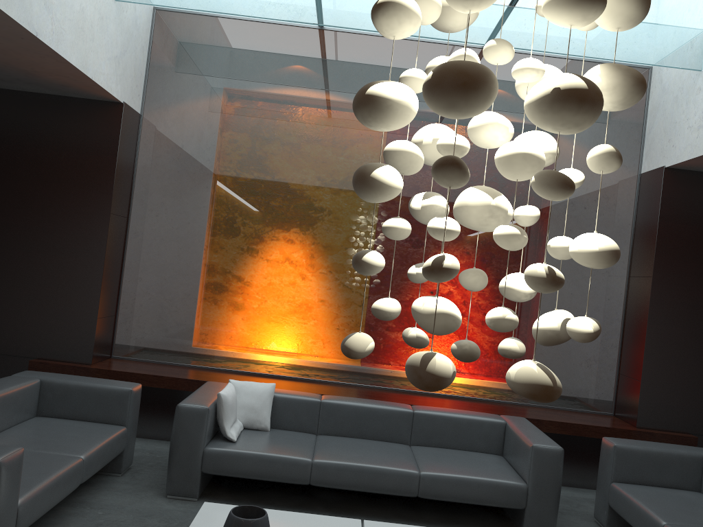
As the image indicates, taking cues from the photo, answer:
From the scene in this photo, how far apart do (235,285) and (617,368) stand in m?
3.86

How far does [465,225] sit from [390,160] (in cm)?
26

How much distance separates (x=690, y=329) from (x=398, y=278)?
2.71 meters

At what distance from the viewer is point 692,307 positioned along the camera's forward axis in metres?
5.56

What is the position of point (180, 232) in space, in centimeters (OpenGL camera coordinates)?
(-169, 31, -600)

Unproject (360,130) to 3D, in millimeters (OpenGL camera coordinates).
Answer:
(92, 1325, -6040)

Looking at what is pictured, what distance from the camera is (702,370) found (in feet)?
18.2

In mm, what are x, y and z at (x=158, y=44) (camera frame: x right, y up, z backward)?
(-1914, 2166, -6031)

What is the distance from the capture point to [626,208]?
6053 millimetres

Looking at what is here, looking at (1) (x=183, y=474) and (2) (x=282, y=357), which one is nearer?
(1) (x=183, y=474)

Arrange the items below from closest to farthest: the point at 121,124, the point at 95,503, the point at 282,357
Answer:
1. the point at 95,503
2. the point at 121,124
3. the point at 282,357

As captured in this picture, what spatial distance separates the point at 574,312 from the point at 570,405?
92 centimetres

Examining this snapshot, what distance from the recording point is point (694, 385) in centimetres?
555

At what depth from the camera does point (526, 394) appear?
1.23 meters

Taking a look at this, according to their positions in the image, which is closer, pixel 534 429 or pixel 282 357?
pixel 534 429

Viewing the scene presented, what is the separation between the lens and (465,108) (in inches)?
47.1

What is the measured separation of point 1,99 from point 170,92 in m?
1.49

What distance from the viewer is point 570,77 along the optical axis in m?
1.21

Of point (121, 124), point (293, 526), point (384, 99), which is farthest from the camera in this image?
point (121, 124)

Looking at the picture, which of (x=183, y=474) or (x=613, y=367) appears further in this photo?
(x=613, y=367)

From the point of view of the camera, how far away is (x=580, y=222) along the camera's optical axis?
19.8 ft

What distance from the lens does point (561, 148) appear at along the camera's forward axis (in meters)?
6.06

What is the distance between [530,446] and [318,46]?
165 inches
